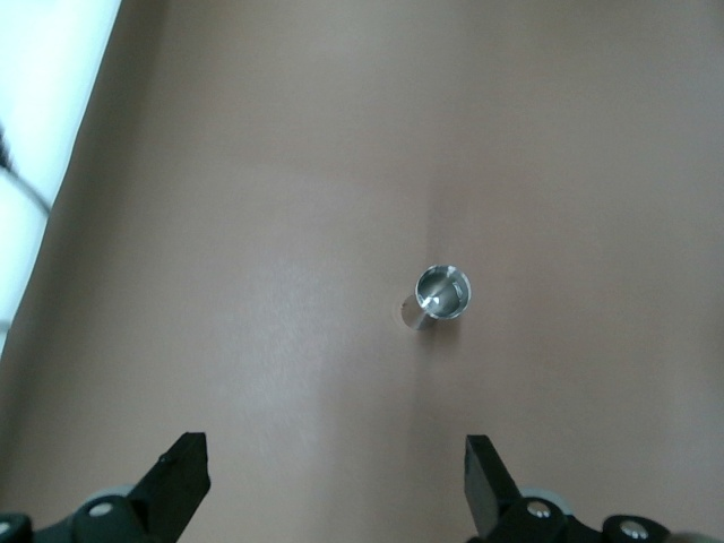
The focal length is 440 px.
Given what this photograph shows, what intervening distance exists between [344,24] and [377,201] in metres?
0.246

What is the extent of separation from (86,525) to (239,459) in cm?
37.2

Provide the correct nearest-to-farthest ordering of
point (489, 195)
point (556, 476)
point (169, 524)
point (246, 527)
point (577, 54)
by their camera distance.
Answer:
point (169, 524), point (246, 527), point (556, 476), point (489, 195), point (577, 54)

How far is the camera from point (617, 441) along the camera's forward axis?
1.540 ft

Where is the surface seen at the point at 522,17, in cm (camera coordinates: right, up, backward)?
(20.9, 34.6, -58.2)

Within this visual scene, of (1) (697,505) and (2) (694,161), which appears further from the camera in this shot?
(2) (694,161)

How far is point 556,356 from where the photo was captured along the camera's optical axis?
0.485 m

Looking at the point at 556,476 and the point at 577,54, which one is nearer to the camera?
the point at 556,476

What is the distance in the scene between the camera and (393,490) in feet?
1.457

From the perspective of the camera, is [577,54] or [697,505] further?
[577,54]

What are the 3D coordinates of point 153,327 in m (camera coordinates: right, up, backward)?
(-0.225, -0.054, -0.462)

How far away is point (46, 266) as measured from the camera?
1.537 feet

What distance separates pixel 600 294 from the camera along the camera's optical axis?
0.505 metres

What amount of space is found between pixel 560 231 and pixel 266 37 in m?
0.434

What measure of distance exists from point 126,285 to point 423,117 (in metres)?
0.395

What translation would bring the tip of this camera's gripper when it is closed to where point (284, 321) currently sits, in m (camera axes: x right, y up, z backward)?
(-0.077, 0.013, -0.309)

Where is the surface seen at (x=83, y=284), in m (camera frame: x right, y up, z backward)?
(-0.304, -0.009, -0.467)

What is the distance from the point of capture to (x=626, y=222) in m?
0.527

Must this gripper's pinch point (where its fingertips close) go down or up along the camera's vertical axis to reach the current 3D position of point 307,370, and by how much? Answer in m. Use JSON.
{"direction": "down", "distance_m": 0.038}

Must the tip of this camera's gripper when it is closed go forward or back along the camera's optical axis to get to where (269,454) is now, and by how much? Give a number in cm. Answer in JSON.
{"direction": "forward", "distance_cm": 27.9}

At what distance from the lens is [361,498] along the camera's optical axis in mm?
441

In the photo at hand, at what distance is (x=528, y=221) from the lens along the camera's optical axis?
0.518m

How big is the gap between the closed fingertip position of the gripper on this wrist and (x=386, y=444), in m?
0.312

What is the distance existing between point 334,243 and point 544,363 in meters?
0.269

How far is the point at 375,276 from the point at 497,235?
0.152 meters

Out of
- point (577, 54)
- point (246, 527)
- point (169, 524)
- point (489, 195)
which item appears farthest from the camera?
point (577, 54)

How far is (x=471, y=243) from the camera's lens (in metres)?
0.507
